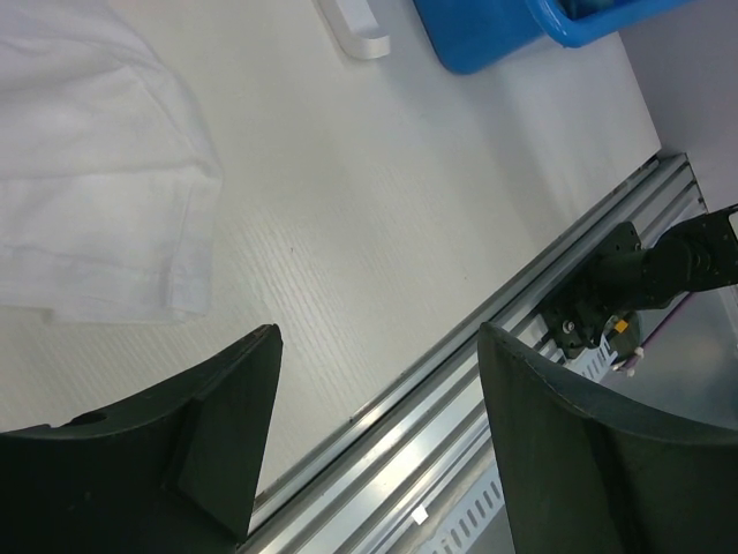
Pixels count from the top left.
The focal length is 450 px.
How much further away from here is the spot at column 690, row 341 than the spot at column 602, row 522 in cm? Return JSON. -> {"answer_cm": 54}
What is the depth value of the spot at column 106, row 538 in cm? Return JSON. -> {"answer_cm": 6}
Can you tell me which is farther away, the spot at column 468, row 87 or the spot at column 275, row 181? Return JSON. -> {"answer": "spot at column 468, row 87"}
